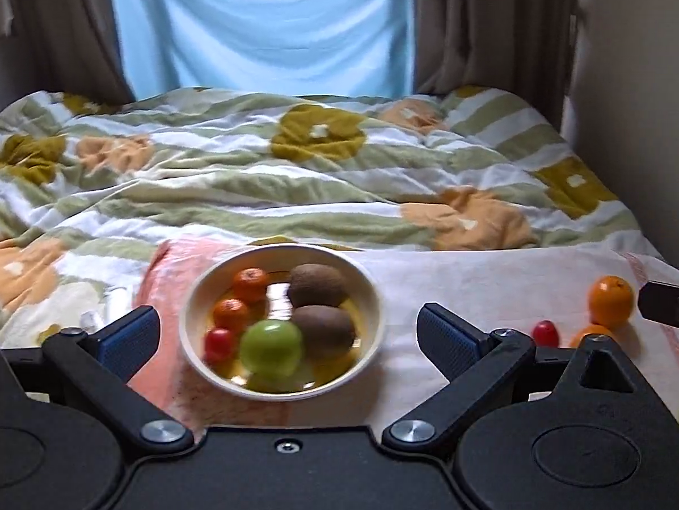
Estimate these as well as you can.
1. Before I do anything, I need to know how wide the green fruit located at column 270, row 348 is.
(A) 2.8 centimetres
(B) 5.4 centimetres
(B) 5.4 centimetres
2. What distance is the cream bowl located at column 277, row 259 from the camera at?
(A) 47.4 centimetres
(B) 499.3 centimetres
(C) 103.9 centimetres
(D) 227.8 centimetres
(A) 47.4 centimetres
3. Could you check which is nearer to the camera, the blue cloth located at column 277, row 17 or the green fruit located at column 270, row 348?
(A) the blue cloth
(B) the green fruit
(B) the green fruit
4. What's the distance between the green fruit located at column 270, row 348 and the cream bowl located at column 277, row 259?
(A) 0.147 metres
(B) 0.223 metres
(A) 0.147 metres
